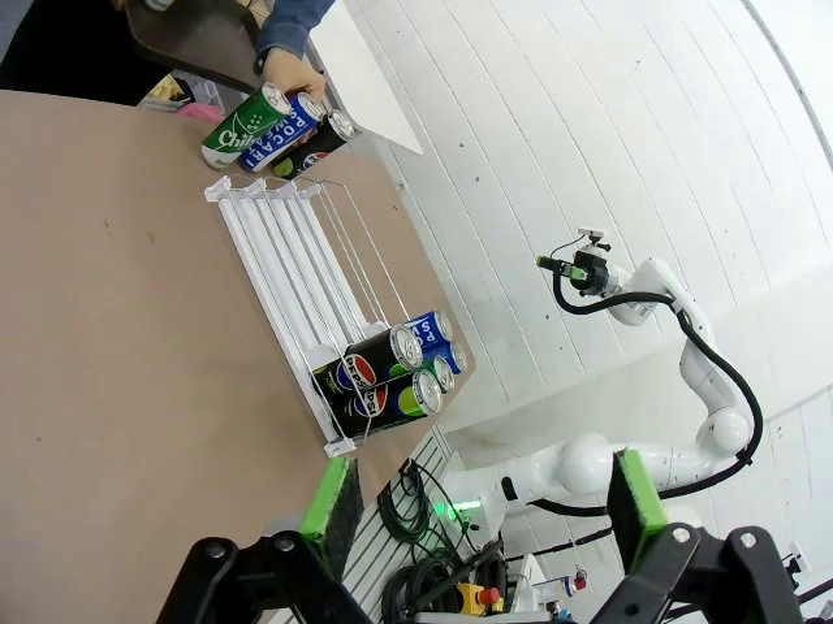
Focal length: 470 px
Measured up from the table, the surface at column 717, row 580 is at 38.4 centimetres.
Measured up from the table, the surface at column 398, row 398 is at 11.8 centimetres.
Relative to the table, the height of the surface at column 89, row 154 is 0.0 centimetres.
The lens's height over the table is 37.9 centimetres.
